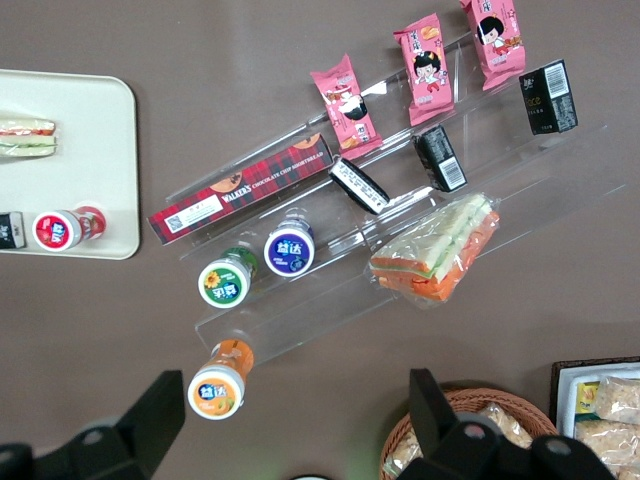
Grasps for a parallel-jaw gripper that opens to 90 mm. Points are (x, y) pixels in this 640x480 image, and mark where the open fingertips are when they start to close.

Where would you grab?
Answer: [[58, 202], [78, 252]]

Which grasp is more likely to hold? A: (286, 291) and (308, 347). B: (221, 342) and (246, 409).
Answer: B

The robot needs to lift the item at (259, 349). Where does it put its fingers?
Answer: [[196, 359], [256, 388]]

